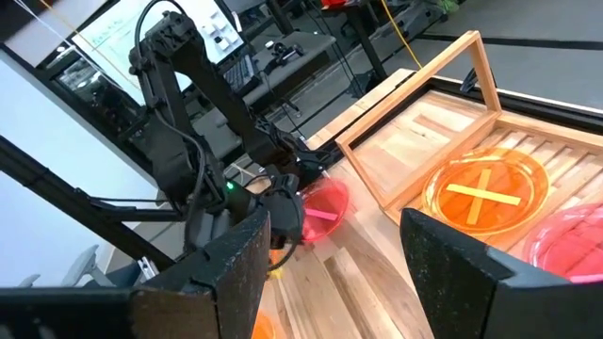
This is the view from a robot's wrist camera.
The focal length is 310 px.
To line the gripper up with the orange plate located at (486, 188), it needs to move 0.241 m right.
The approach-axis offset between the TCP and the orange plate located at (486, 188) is 0.296 m.
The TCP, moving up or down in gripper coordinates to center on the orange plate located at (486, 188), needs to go 0.120 m down.
